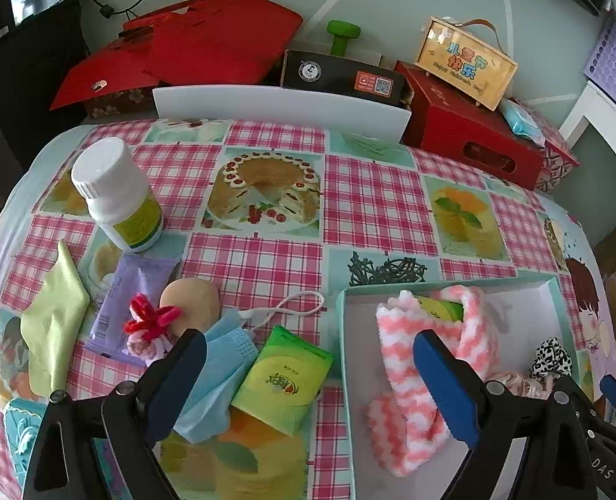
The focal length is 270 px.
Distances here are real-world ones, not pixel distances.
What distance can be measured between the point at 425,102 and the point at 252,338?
452mm

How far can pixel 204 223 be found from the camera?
24.5 centimetres

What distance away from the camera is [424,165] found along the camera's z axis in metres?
0.328

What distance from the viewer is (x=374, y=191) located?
29.3cm

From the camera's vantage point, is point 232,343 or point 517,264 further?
point 517,264

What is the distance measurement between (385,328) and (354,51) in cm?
63.1

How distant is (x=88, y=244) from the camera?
21.4 centimetres

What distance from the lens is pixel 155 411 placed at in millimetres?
60

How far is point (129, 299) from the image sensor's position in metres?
0.184

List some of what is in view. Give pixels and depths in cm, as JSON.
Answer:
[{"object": "table", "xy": [374, 202], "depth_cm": 28.4}, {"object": "tan sponge", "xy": [192, 300], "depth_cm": 18.9}, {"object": "white bottle", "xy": [119, 196], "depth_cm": 16.1}, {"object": "blue mask", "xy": [216, 377], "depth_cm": 14.7}, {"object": "red bow", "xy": [149, 316], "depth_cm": 15.9}, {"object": "purple sachet", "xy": [124, 301], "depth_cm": 18.1}]

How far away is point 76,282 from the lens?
0.603 feet

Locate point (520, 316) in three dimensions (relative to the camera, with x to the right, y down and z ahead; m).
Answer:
(0.244, 0.074, 0.231)

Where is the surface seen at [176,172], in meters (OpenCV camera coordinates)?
(-0.150, -0.089, 0.272)

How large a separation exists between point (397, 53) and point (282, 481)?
778mm

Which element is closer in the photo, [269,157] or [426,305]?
[426,305]

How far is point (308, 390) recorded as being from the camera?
0.159 m

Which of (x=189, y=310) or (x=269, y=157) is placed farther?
(x=269, y=157)

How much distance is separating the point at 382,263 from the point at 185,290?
175 mm
